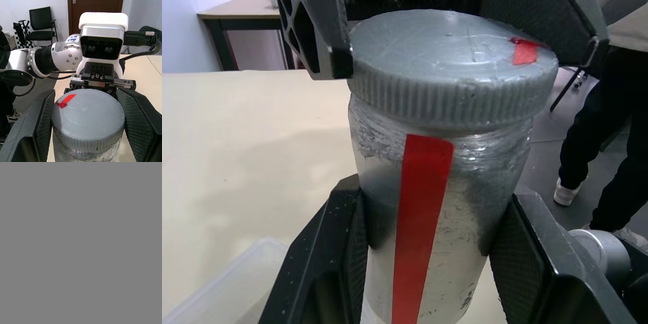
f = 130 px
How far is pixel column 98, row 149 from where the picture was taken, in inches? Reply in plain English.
The distance from the camera to pixel column 98, row 149 comes out to 2.8 inches.
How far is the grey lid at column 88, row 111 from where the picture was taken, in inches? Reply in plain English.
From where the picture was taken, the grey lid at column 88, row 111 is about 3.3 inches away.
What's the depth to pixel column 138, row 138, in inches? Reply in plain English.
The camera is separated from pixel column 138, row 138 by 2.7 inches.
